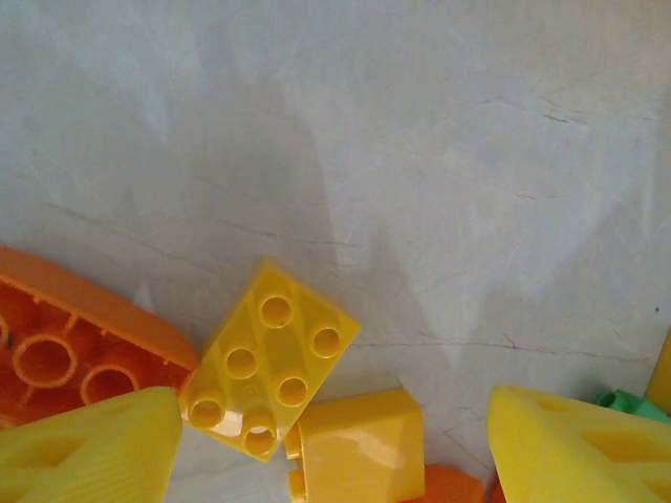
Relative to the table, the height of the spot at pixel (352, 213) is 0.0 cm.
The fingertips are 4.0 cm off the table.
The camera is 12.4 cm above the table.
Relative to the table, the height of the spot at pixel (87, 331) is 1.9 cm.
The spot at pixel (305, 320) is 2.0 cm above the table.
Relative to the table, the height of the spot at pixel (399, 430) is 1.5 cm.
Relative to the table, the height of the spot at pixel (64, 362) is 2.1 cm.
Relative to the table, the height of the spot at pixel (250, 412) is 1.8 cm.
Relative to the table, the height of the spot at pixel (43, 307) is 1.8 cm.
